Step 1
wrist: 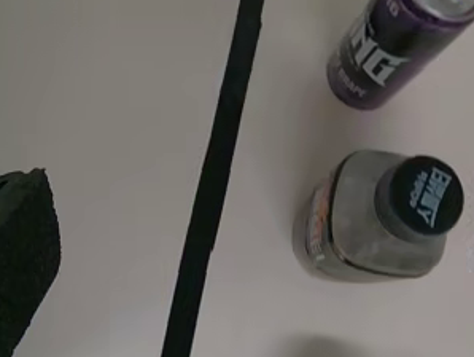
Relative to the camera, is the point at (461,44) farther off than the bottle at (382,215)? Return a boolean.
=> True
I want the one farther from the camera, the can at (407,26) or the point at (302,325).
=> The point at (302,325)
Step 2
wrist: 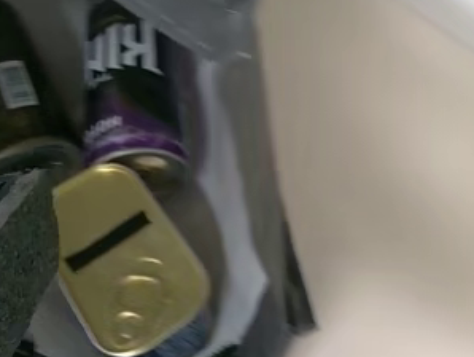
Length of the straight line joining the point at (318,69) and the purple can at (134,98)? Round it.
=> 13 cm
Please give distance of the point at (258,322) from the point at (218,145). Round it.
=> 11 cm
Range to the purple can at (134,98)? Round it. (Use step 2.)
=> 34 cm
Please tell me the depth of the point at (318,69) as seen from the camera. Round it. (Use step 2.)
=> 40 cm
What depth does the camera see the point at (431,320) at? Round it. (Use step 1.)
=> 44 cm
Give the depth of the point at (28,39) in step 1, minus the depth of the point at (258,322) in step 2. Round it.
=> 13 cm
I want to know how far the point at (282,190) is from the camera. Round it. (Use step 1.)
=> 45 cm
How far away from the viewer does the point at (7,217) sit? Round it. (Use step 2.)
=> 10 cm
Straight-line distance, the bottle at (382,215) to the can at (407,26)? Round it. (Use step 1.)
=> 12 cm
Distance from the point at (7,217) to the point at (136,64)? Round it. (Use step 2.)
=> 25 cm
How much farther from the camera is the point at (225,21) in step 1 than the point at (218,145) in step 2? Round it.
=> 10 cm
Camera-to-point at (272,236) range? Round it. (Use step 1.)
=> 44 cm
